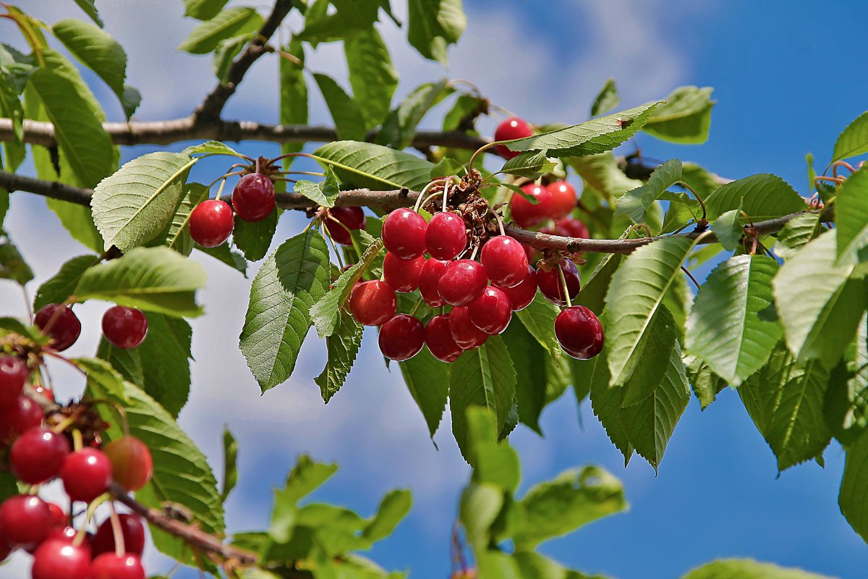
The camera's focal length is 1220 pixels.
real distance the cherry at pixel 38,456 to the green leaf at pixel 283,305: 0.18 m
depth of point 20,416: 0.43 m
measured distance point 20,416 to point 71,416: 0.02 m
extra camera distance the green leaf at pixel 283,305 compared to the cherry at pixel 38,456: 0.17 m
less depth (point 283,326 vs point 71,416): point 71,416
